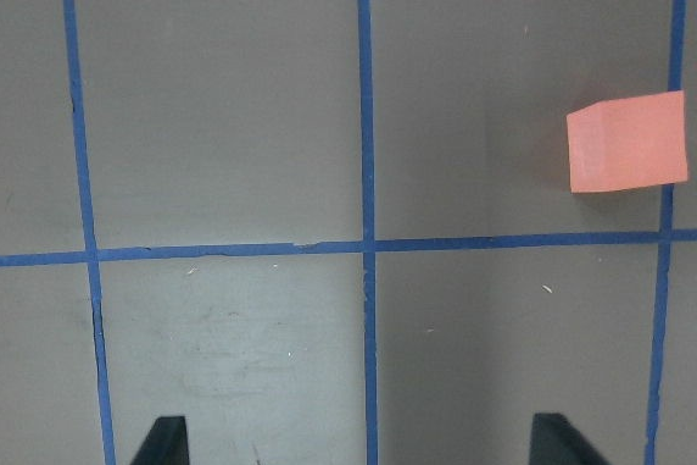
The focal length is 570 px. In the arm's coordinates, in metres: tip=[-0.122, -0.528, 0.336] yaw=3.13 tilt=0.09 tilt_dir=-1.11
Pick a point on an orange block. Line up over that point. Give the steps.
Orange block: pixel (628, 143)
Spot straight below the gripper: (356, 288)
Gap right in the image ≈ 0.189 m
Gap up in the image ≈ 0.108 m
Image right, in the arm's axes = (cos(yaw), sin(yaw)) = (cos(3.13), sin(3.13)) = (-1.000, 0.012)
Image up, in the arm's axes = (-sin(yaw), cos(yaw)) = (-0.012, -1.000)
Move = gap right * image right + gap up * image up = 0.189 * (-1.000, 0.012) + 0.108 * (-0.012, -1.000) = (-0.190, -0.106) m
New position = tip + move = (-0.122, -0.528) + (-0.190, -0.106) = (-0.312, -0.634) m
Distance to move = sqrt((-0.190)^2 + (-0.106)^2) = 0.218 m
Lined up already (within 0.02 m)? 0.218 >= 0.02, so no
